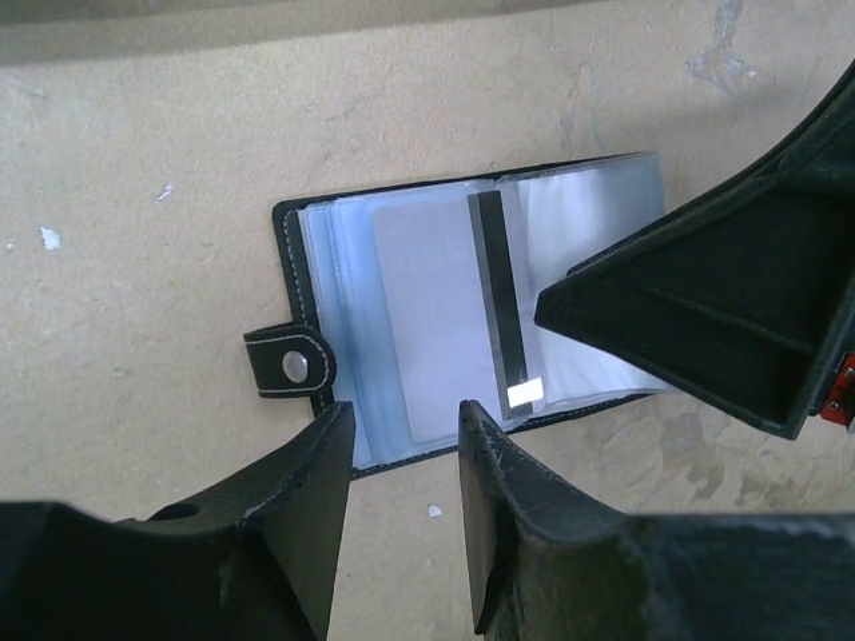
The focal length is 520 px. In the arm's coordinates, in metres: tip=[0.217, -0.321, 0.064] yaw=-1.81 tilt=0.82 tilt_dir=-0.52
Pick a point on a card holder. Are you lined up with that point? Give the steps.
Card holder: pixel (417, 281)
Spot straight below the gripper: (378, 388)
Gap right in the image ≈ 0.014 m
Gap up in the image ≈ 0.038 m
Image right, in the arm's axes = (cos(yaw), sin(yaw)) = (cos(-1.81), sin(-1.81)) = (-0.237, -0.972)
Image up, in the arm's axes = (-sin(yaw), cos(yaw)) = (0.972, -0.237)
Move = gap right × image right + gap up × image up = 0.014 × (-0.237, -0.972) + 0.038 × (0.972, -0.237) = (0.034, -0.023) m
Goal = tip + move = (0.217, -0.321) + (0.034, -0.023) = (0.251, -0.344) m
Length of the move = √(0.034² + (-0.023)²) = 0.041 m
Lined up (within 0.02 m)? 0.041 ≥ 0.02, so no
